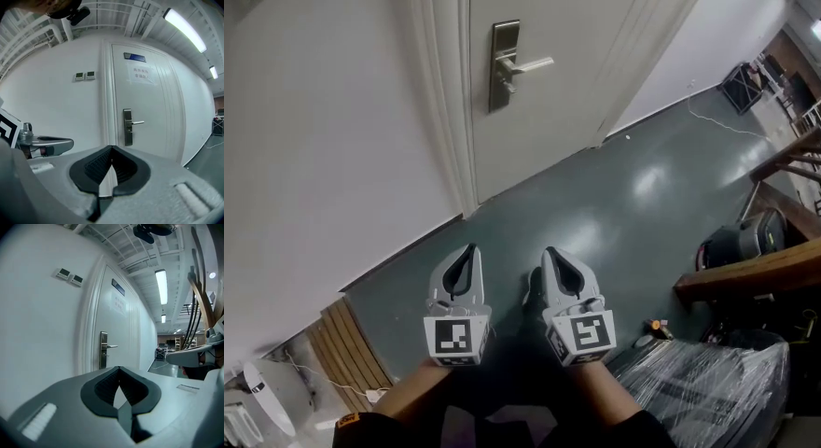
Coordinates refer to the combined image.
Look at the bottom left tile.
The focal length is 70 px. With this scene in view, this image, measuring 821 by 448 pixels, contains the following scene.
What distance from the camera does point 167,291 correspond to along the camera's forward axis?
0.99 metres

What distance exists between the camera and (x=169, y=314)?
100.71 inches

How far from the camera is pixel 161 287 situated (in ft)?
3.10

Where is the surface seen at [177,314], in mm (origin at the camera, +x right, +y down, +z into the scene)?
(2968, -975, 2088)

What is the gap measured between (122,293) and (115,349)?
0.75 metres

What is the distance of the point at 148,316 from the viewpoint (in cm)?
199.5

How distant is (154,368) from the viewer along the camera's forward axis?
205.8 cm

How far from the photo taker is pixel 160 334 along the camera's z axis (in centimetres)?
407.4

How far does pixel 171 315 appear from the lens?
8.464 feet

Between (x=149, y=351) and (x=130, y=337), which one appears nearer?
(x=130, y=337)

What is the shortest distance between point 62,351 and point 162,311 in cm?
361.4

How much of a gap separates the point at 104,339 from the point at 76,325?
255 mm

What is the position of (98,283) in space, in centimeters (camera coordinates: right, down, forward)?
(-13.0, -47.4, 50.1)

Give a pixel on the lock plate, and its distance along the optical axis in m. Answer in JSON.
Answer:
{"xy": [103, 350], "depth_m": 0.552}

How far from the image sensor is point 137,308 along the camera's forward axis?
1217mm

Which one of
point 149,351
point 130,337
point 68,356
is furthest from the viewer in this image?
point 149,351

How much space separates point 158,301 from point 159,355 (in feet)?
8.94
